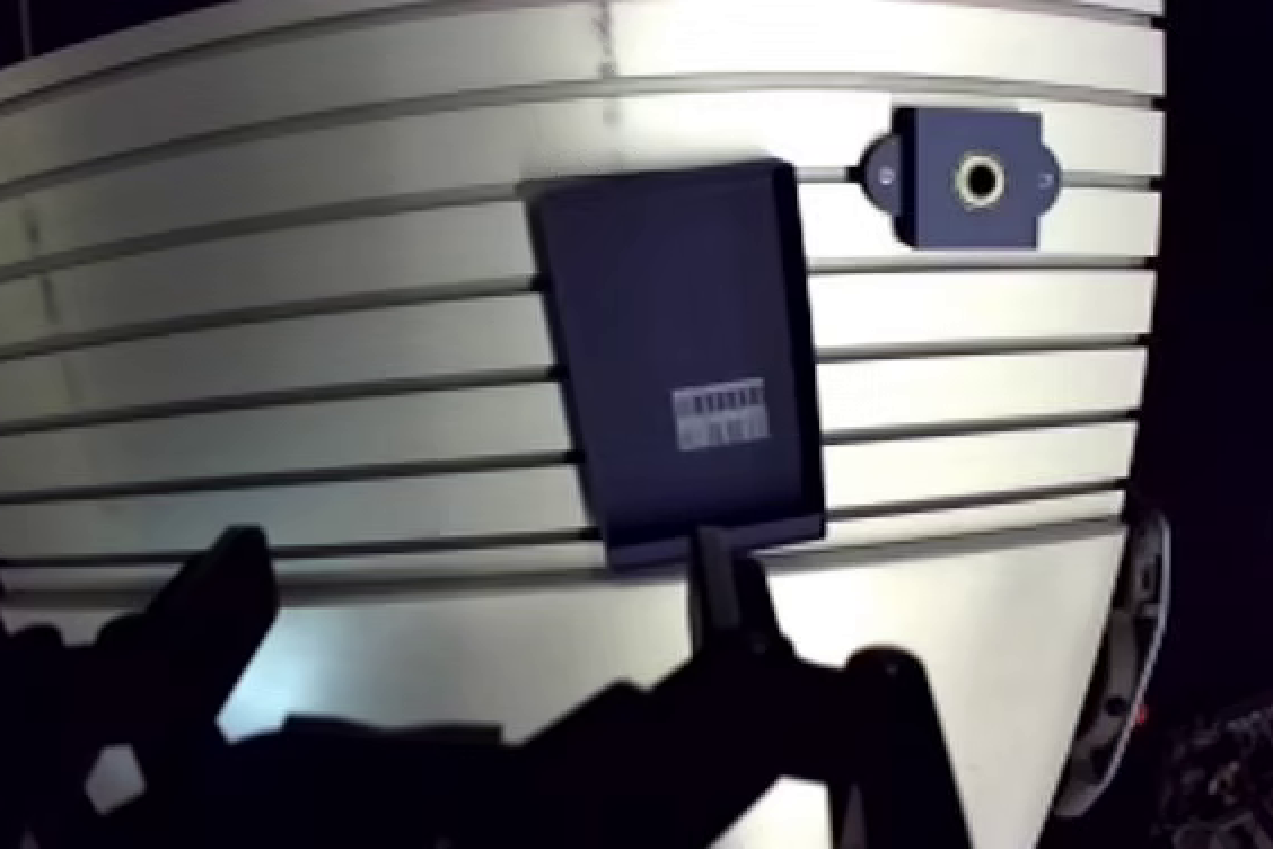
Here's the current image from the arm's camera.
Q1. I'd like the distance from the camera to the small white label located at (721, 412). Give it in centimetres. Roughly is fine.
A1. 47

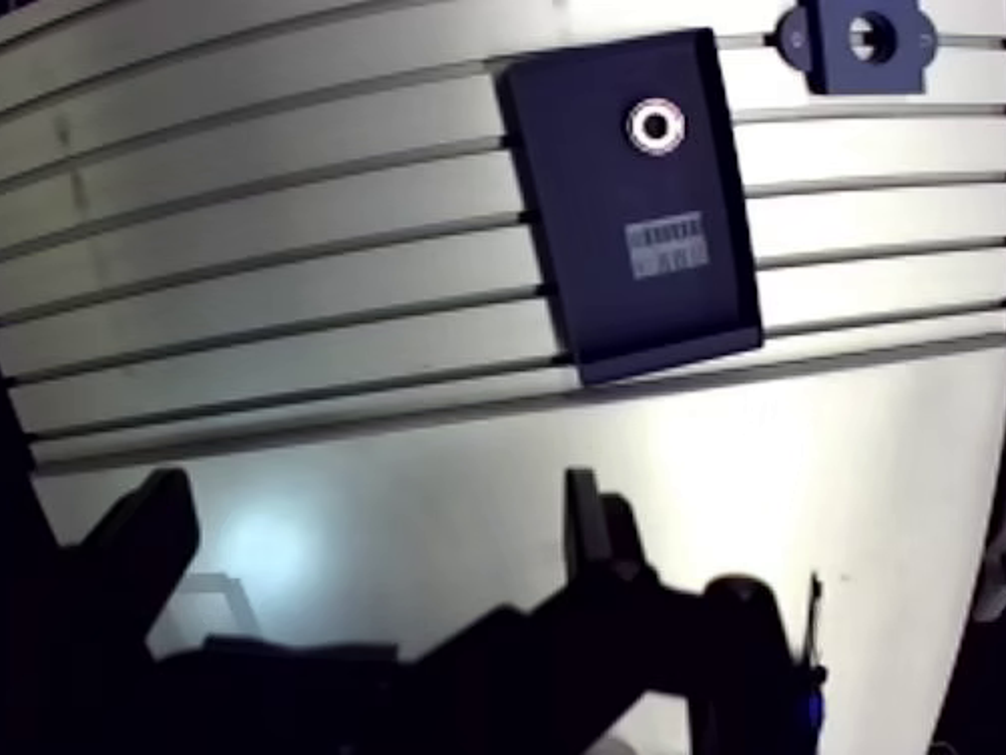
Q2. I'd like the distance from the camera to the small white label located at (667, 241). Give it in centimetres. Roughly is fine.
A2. 48

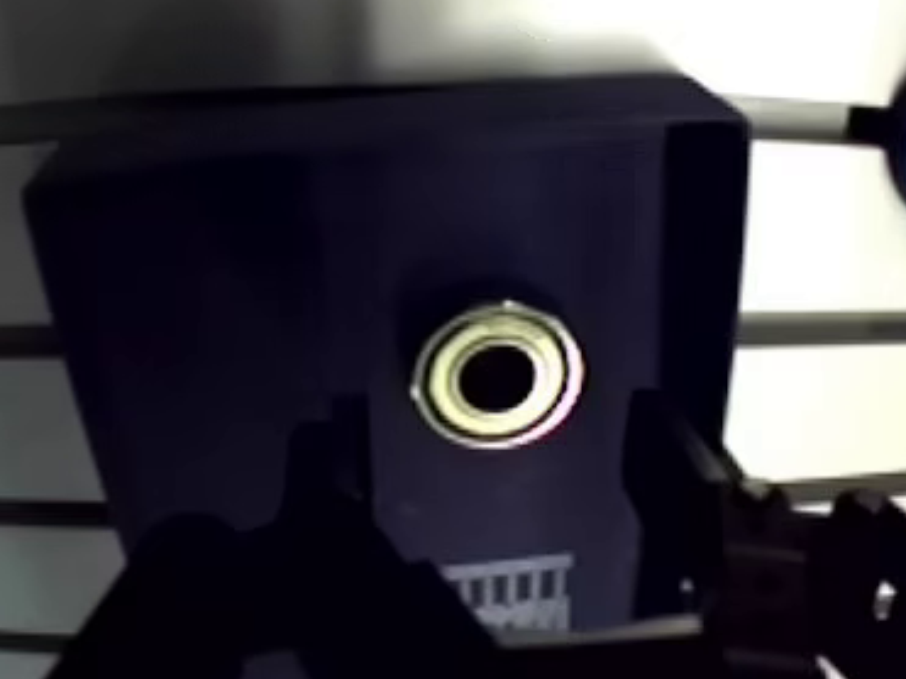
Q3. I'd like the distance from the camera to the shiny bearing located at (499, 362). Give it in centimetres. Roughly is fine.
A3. 19

